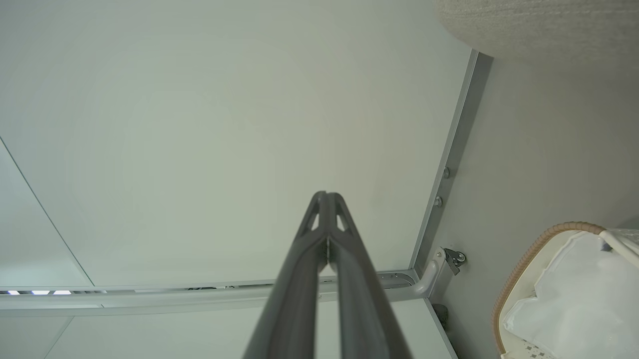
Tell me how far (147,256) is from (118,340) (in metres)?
0.24

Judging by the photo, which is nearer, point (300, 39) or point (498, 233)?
point (300, 39)

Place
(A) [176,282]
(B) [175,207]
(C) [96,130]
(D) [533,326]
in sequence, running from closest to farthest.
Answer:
(D) [533,326] → (C) [96,130] → (B) [175,207] → (A) [176,282]

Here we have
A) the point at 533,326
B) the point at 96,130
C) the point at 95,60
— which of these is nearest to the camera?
the point at 533,326

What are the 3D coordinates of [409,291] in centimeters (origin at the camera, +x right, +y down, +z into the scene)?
(29.1, 36.5, 78.6)

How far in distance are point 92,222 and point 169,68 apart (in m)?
0.51

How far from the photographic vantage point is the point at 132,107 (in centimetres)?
54.4

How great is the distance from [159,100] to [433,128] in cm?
67.5

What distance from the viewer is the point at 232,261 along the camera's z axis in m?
0.81

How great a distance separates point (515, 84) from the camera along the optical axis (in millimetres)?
528

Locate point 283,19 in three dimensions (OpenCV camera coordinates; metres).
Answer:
(-0.076, -0.333, 0.500)

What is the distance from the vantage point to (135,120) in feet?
1.83

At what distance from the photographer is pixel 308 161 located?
0.67m

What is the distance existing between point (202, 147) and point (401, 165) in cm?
53.6

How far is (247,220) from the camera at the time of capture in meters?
0.74

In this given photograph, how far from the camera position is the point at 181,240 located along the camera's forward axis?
747 millimetres

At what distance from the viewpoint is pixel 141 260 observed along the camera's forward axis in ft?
2.52

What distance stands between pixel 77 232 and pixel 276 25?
80.0cm

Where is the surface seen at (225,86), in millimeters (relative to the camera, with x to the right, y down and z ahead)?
(-214, -213, 552)

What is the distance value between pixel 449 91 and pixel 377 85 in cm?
18.3

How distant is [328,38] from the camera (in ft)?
1.72

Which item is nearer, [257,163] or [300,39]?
[300,39]
